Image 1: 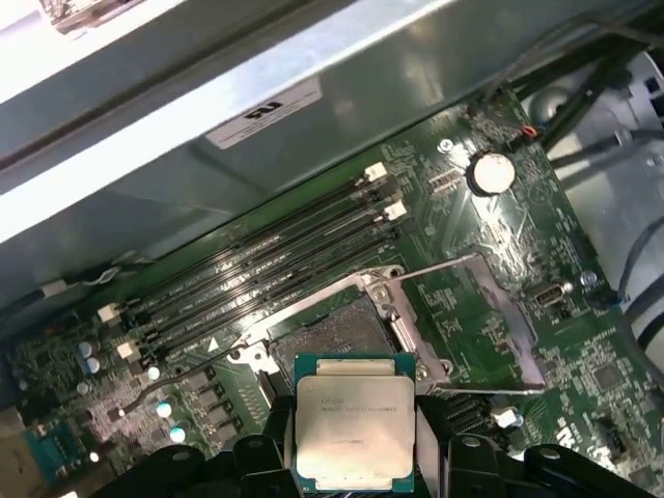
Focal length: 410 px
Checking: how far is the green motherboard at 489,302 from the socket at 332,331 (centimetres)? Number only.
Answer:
8.3
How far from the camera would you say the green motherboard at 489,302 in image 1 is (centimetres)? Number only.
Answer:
21.5
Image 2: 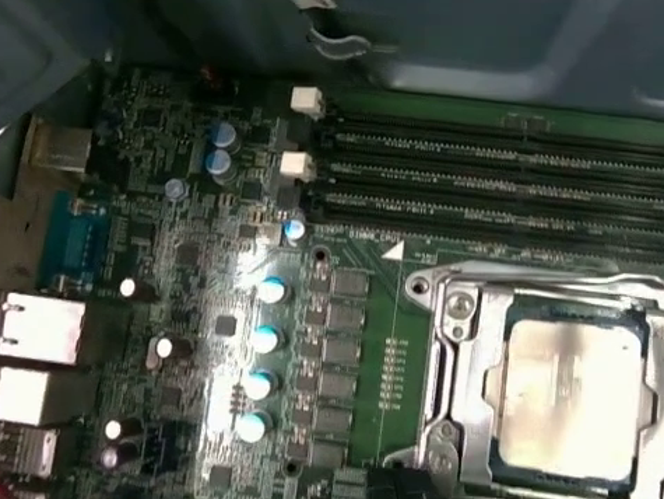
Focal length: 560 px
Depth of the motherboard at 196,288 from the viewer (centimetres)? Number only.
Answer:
18.2
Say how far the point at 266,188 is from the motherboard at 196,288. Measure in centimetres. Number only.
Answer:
4.0
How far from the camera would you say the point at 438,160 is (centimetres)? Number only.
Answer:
18.0
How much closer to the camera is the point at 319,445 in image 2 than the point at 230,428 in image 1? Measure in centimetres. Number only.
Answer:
4.9
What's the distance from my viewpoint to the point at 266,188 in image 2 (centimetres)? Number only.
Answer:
18.5
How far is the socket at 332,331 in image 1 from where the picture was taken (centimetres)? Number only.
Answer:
21.3
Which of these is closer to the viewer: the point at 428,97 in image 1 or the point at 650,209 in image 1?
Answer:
point at 428,97 in image 1
